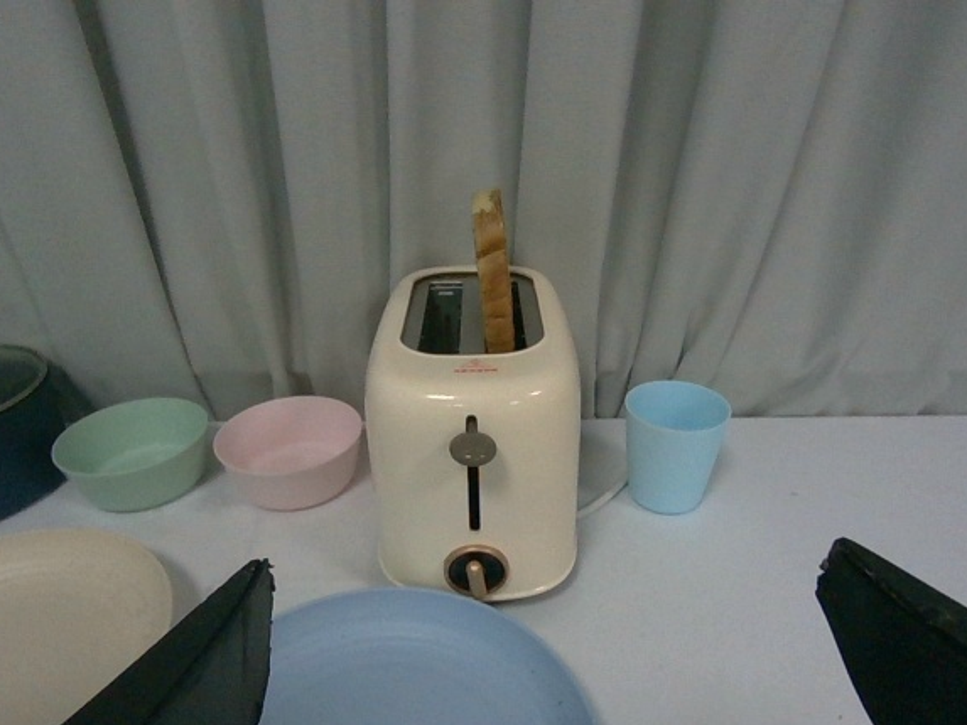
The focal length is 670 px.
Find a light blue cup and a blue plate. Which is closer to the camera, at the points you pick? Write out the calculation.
Light blue cup: at (664, 456), depth ~ 47.8 cm
Blue plate: at (414, 698), depth ~ 36.9 cm
Depths: 36.9 < 47.8
Closer to the camera: blue plate
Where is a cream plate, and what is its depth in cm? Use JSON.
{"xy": [37, 616], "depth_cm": 43.3}
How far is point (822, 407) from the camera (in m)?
0.62
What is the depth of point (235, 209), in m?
0.50
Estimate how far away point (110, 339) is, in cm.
57.5
